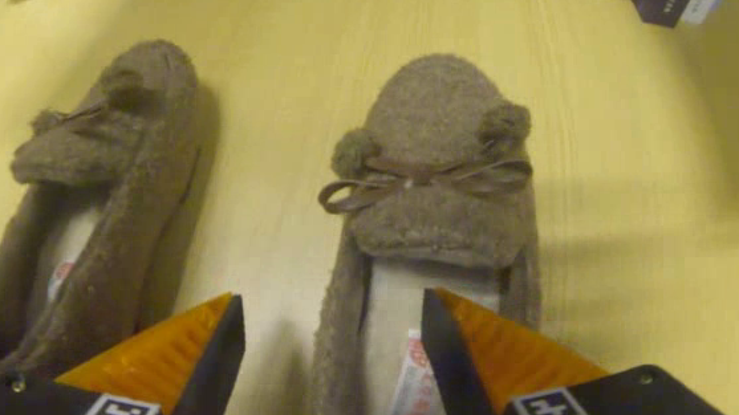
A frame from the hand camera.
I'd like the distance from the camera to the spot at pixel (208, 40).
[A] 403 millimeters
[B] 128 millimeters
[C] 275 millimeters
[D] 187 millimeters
C

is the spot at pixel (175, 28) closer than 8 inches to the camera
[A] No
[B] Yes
A

